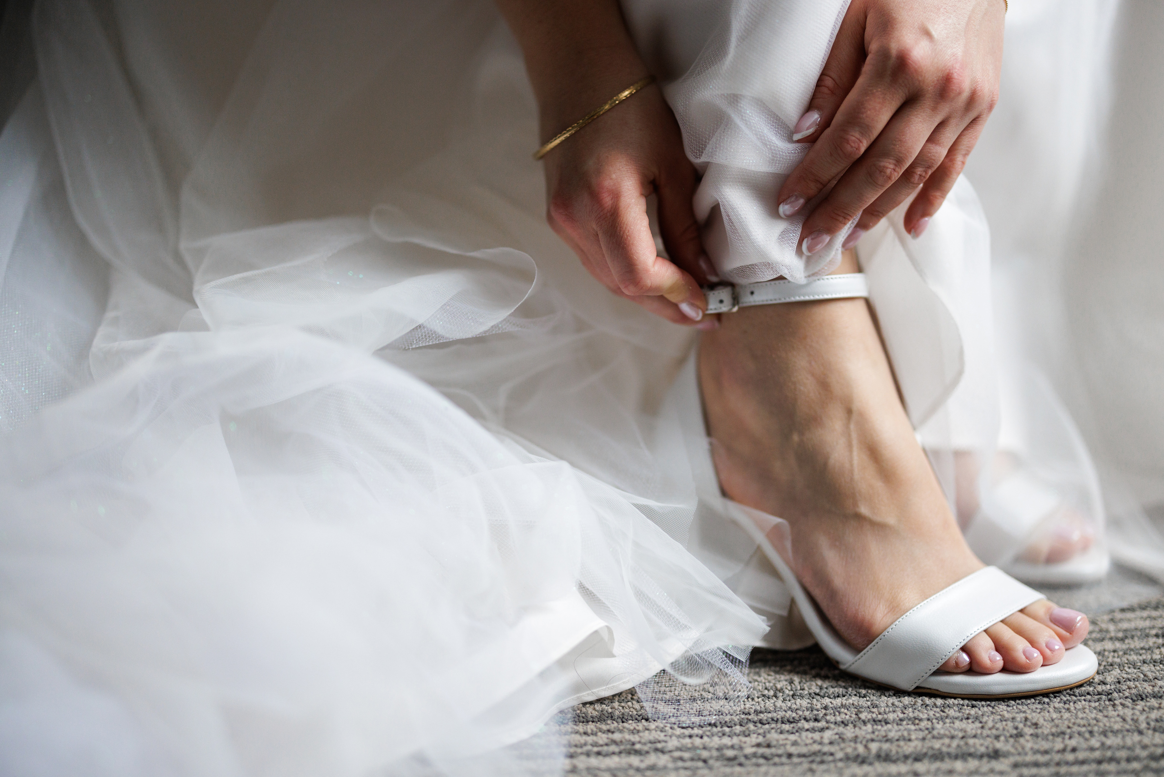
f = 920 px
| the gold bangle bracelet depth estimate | 38.9 cm |
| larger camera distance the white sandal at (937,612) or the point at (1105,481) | the point at (1105,481) |
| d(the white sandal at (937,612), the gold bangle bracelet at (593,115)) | 25.1 cm |
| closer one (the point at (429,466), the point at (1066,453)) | the point at (429,466) |
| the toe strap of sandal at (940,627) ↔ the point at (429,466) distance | 21.6 cm |
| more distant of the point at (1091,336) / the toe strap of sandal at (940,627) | the point at (1091,336) |
